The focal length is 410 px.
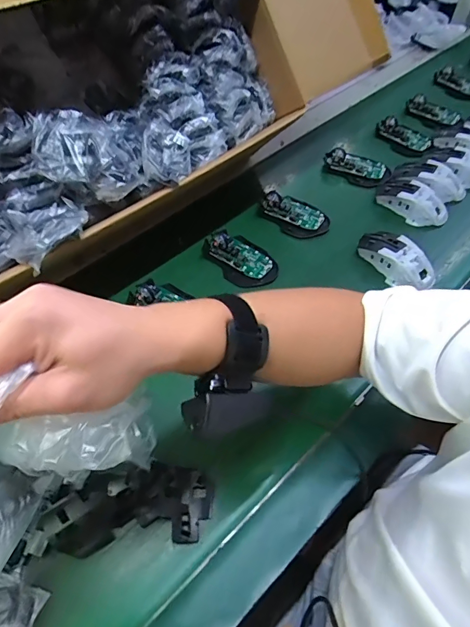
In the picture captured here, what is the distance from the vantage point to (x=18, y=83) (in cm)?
47.0

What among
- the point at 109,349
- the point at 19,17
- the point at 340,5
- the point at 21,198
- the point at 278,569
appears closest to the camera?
the point at 109,349

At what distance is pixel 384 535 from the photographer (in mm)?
360

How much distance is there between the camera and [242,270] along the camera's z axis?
1.889ft

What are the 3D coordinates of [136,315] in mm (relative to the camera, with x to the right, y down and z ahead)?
(-63, 1, 263)

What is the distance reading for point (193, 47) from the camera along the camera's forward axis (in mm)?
531

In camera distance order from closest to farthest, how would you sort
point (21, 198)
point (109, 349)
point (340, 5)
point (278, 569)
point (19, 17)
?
point (109, 349) < point (278, 569) < point (21, 198) < point (19, 17) < point (340, 5)

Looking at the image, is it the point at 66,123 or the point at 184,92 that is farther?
the point at 184,92

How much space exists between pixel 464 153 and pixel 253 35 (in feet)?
1.249

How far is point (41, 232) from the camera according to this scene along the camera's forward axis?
40.8 centimetres

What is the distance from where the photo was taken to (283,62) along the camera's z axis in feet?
1.951

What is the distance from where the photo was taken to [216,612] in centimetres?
35.7

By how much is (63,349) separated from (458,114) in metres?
0.828

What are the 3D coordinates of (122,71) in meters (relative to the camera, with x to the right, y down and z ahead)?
(-0.146, -0.315, 0.533)

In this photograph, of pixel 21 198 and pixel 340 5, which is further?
pixel 340 5

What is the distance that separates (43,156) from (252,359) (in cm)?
32.9

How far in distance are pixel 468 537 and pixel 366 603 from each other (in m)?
0.129

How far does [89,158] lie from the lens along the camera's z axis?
1.466 ft

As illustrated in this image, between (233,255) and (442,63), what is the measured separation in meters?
0.688

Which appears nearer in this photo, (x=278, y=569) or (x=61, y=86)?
(x=278, y=569)

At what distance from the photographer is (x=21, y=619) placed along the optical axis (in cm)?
34.3

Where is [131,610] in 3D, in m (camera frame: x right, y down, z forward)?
(-0.092, 0.265, 0.366)

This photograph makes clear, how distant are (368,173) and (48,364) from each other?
619 mm
